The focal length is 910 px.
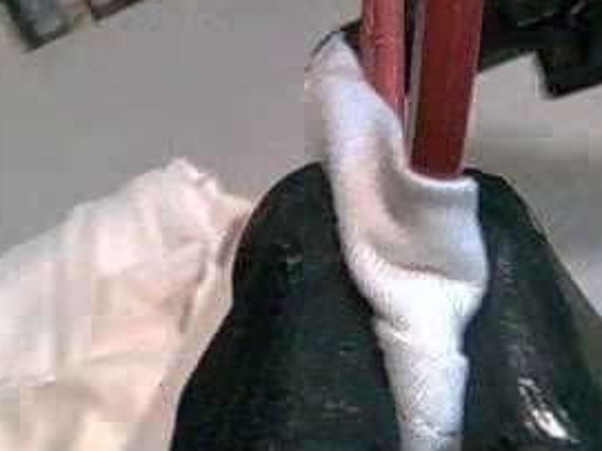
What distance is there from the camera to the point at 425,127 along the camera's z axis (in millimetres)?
69

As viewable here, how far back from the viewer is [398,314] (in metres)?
0.07

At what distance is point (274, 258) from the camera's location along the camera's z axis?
0.07 metres

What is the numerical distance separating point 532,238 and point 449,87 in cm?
1.4

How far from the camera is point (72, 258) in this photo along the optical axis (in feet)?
1.48

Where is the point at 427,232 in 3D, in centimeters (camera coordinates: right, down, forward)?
(1.0, 0.0, 6.8)

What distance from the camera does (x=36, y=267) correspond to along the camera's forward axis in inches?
18.14

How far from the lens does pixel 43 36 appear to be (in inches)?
45.88

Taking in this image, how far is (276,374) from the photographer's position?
0.202ft

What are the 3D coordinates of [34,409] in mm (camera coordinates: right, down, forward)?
(-110, 76, 383)

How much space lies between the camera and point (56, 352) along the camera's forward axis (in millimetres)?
408

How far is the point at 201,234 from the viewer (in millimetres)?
455

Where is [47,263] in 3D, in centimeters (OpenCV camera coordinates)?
(-12.6, 1.9, 45.7)
